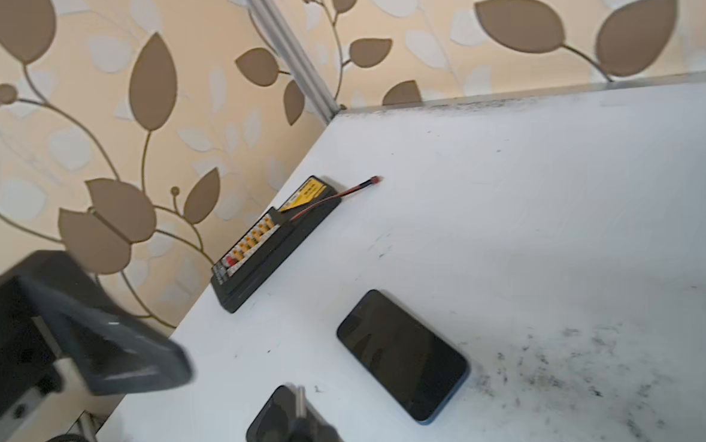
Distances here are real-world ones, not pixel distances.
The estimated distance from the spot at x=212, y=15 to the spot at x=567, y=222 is 64.4 centimetres.
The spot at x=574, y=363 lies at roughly 35.3 centimetres from the camera.
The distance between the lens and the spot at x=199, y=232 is 75.7 centimetres.
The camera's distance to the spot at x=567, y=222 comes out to 43.9 centimetres.
